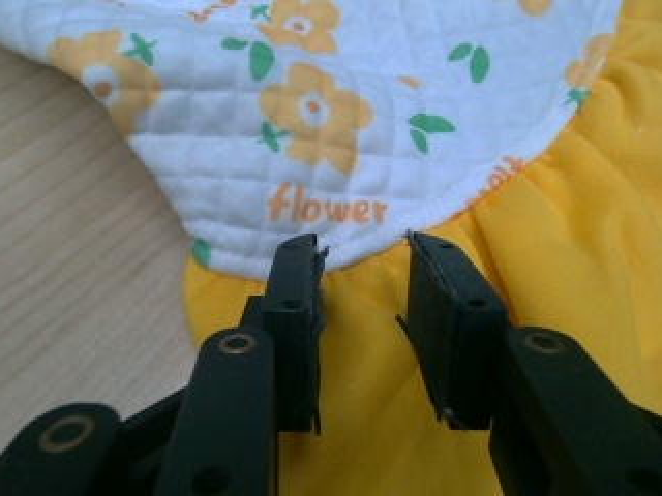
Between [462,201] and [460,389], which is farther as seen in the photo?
[462,201]

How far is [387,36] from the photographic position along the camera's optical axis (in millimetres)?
142

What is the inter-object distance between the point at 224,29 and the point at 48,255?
0.072m

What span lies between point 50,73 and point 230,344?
122 millimetres

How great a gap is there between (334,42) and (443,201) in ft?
0.221

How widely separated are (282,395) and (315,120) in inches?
2.74

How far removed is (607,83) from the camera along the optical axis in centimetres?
14.4

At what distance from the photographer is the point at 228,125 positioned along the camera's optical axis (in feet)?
0.331

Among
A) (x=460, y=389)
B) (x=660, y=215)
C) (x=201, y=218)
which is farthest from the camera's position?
(x=660, y=215)

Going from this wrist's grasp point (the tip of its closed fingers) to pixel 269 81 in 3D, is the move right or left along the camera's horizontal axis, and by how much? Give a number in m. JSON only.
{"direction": "left", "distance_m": 0.020}

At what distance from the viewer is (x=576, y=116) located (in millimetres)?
140

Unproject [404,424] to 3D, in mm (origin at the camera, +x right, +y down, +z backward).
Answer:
(16, 39, -98)

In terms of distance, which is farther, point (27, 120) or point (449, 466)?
point (27, 120)

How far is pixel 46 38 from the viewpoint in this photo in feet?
0.379

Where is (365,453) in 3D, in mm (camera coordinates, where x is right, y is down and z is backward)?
(7, 45, -98)

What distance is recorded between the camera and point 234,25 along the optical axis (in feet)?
0.381

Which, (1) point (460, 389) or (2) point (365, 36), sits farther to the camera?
(2) point (365, 36)

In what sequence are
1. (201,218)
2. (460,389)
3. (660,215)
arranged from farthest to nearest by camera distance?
(660,215), (201,218), (460,389)

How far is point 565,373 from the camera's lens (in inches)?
2.48

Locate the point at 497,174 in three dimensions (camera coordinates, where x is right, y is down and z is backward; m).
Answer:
(0.044, -0.019, -0.120)

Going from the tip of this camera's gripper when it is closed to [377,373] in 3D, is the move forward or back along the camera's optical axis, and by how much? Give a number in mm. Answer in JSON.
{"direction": "back", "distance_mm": 23}

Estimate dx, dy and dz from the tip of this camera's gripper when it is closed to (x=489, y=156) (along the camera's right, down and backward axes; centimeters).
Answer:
(3.7, -3.3, -1.2)

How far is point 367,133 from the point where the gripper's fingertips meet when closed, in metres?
0.037

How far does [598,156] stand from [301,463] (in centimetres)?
11.7

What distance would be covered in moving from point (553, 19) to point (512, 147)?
0.050 m

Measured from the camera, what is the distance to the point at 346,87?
0.340 ft

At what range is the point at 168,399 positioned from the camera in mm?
67
